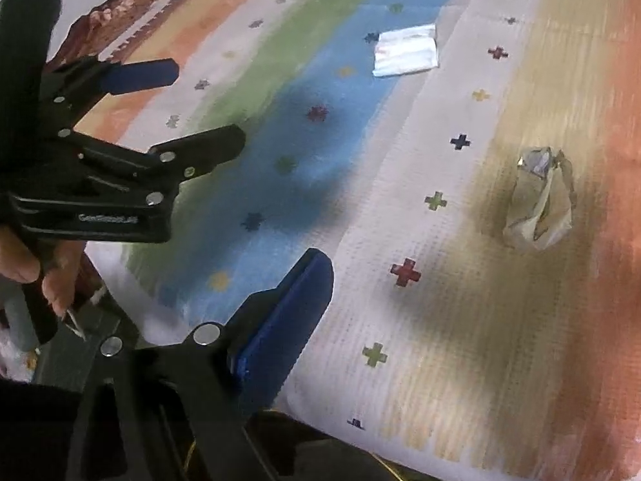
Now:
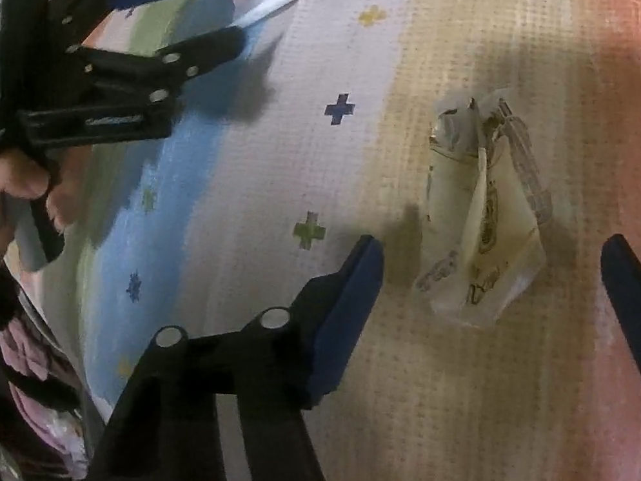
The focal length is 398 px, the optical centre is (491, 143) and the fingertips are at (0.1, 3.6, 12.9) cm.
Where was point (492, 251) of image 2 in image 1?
[548, 217]
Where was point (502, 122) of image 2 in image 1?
[560, 161]
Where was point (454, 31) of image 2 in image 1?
[530, 117]
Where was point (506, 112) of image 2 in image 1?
[562, 157]
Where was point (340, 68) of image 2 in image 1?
[459, 120]
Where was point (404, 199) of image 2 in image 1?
[497, 195]
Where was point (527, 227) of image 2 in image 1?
[565, 211]
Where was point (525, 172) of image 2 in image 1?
[569, 186]
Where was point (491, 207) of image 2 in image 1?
[549, 200]
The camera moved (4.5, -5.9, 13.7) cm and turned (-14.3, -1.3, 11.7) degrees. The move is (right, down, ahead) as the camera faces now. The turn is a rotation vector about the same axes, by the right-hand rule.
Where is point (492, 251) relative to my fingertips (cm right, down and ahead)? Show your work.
Same point in image 1: (548, 217)
Lens distortion: small
Corrected for the turn = (548, 217) rotated by (14.3, 1.3, -11.7) degrees = (560, 104)
Disparity in y = 104 - 251 = -147 px
Pixels from centre = 104 - 143 = -39 px
Depth = (focal length * move down - pixels from centre * move ahead) / disparity = (398 * (-5.9) - (-39) * 13.7) / (-147) = (-2348.2 - (-534.3)) / (-147) = -1813.9 / (-147) = 12.3 cm
Right of the camera = (x - centre x) * depth / focal length = (492 - 491) * 12.3 / 398 = 0.0 cm
Down from the camera = (y - centre y) * depth / focal length = (251 - 143) * 12.3 / 398 = 3.3 cm
Offset = (right, down, depth) - fingertips = (0.0, 3.3, 12.3) - (0.1, 3.6, 12.9) = (-0.1, -0.3, -0.6) cm
Between the fingers? yes
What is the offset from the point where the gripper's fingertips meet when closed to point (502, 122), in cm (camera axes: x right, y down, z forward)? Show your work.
Same point in image 1: (560, 161)
Lens distortion: small
Corrected for the turn = (560, 161) rotated by (14.3, 1.3, -11.7) degrees = (563, 45)
Disparity in y = 45 - 122 = -77 px
Pixels from centre = 45 - 143 = -98 px
Depth = (focal length * move down - pixels from centre * move ahead) / disparity = (398 * (-5.9) - (-98) * 13.7) / (-77) = (-2348.2 - (-1342.6)) / (-77) = -1005.6 / (-77) = 13.1 cm
Right of the camera = (x - centre x) * depth / focal length = (502 - 491) * 13.1 / 398 = 0.4 cm
Down from the camera = (y - centre y) * depth / focal length = (122 - 143) * 13.1 / 398 = -0.7 cm
Offset = (right, down, depth) - fingertips = (0.4, -0.7, 13.1) - (0.1, 3.6, 12.9) = (0.3, -4.3, 0.2) cm
Between the fingers? no
